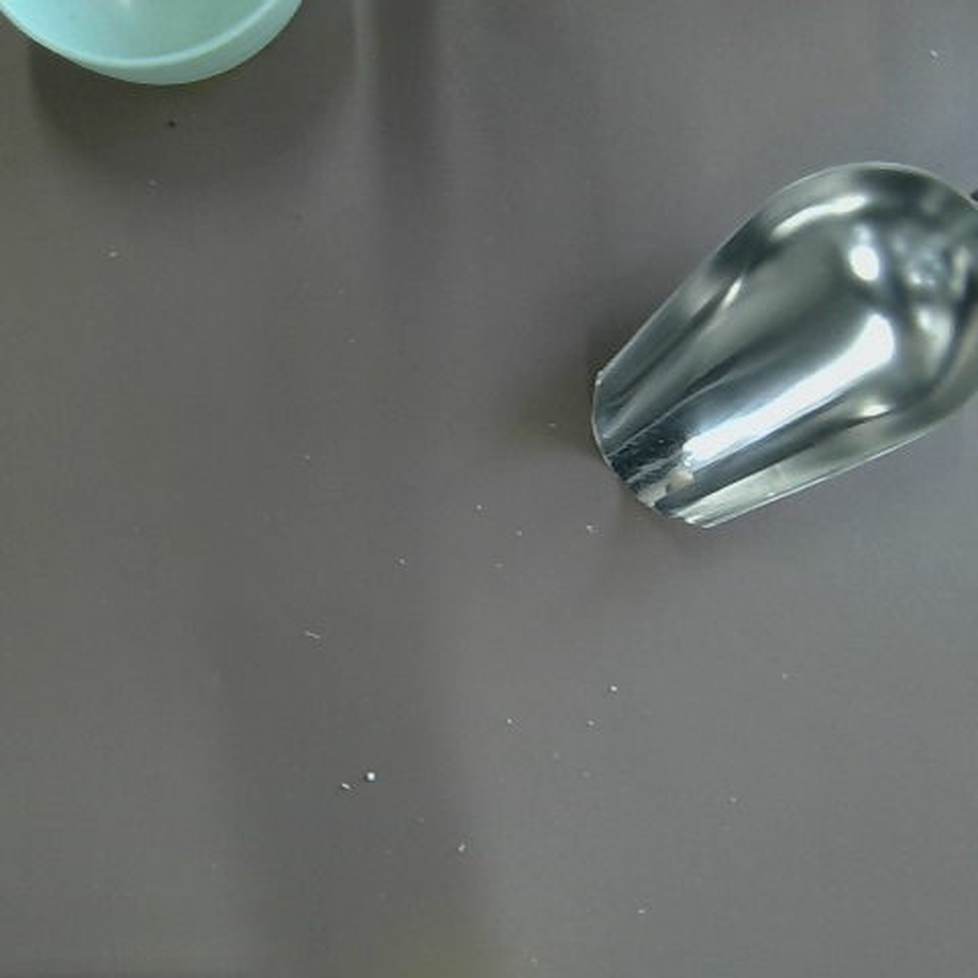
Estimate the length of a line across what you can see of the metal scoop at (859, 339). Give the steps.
True size ≈ 9.8 cm
Edge pixels: (791, 186), (906, 444)
Apparent size = √((906 − 791)² + (444 − 186)²) = 282 px
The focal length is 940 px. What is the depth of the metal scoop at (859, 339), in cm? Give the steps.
Depth = focal length × true size ÷ apparent size = 940 × 9.8 ÷ 282 = 32.7 cm
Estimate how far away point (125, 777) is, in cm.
38.3
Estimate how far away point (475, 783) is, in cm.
37.0
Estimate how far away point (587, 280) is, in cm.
36.9
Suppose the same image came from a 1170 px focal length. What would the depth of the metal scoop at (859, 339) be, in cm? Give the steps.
Depth = focal length × true size ÷ apparent size = 1170 × 9.8 ÷ 282 = 40.7 cm
